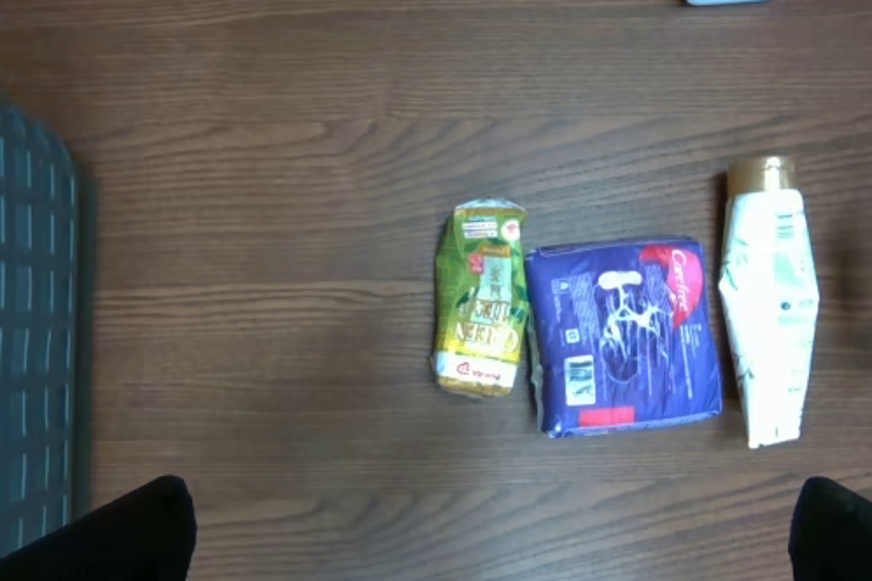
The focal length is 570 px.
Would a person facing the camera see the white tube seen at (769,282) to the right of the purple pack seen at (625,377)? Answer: no
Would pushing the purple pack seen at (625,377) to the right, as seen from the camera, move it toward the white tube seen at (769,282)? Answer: yes
